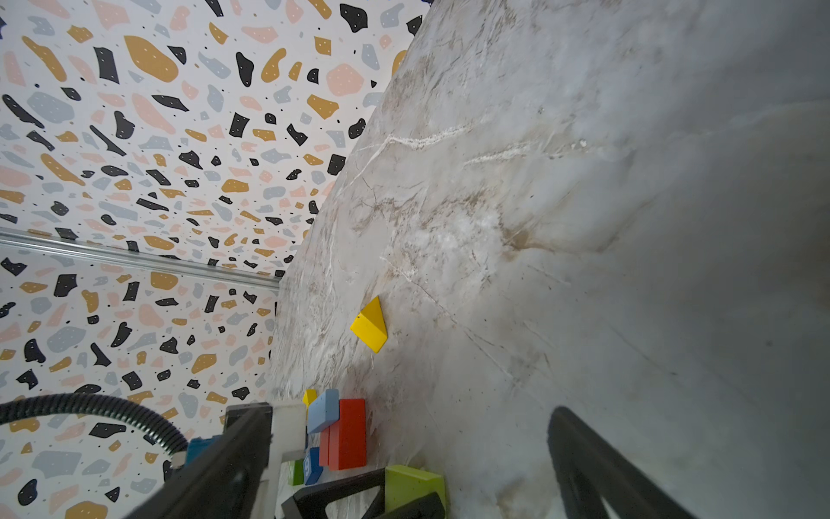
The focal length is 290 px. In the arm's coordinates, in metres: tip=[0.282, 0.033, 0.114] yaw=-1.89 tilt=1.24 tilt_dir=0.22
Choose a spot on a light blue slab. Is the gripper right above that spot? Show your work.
Light blue slab: at (322, 411)
Going straight down, the gripper lands at: (574, 420)
Error right in the picture ≈ -0.242 m
Error up in the picture ≈ 0.009 m
Picture right, in the arm's axes = (cos(yaw), sin(yaw)) = (cos(-1.89), sin(-1.89)) = (-0.314, -0.949)
Picture up, in the arm's axes = (-sin(yaw), cos(yaw)) = (0.949, -0.314)
Move = error right × picture right + error up × picture up = -0.242 × (-0.314, -0.949) + 0.009 × (0.949, -0.314) = (0.085, 0.227) m
Goal = tip + move = (0.282, 0.033) + (0.085, 0.227) = (0.367, 0.260) m
Length of the move = √(0.085² + 0.227²) = 0.242 m
Lined up (within 0.02 m)? 0.242 ≥ 0.02, so no
